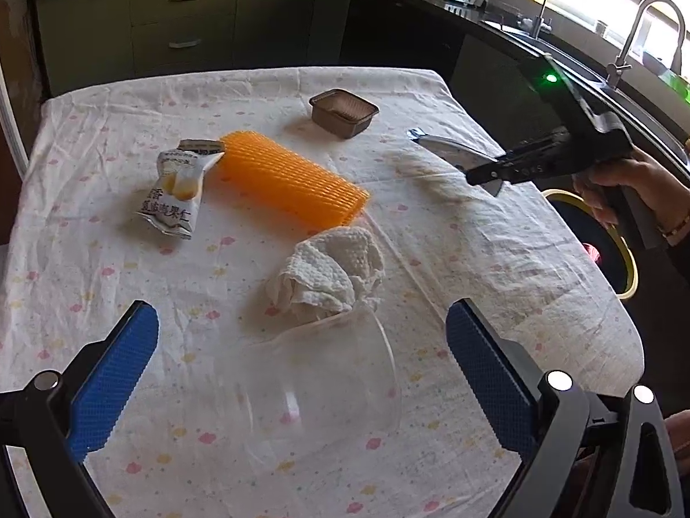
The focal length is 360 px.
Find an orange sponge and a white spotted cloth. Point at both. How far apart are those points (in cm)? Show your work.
Orange sponge: pixel (279, 177), depth ≈ 29.6 cm
White spotted cloth: pixel (373, 504), depth ≈ 14.7 cm
Gap across the image ≈ 20.3 cm
Depth gap = 29.6 − 14.7 = 14.9 cm
Distance = √(gap across the image² + depth gap²) = √(20.3² + 14.9²) = 25.2 cm
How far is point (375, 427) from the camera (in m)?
0.184
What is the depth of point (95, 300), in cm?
21.9
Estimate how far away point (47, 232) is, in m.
0.251
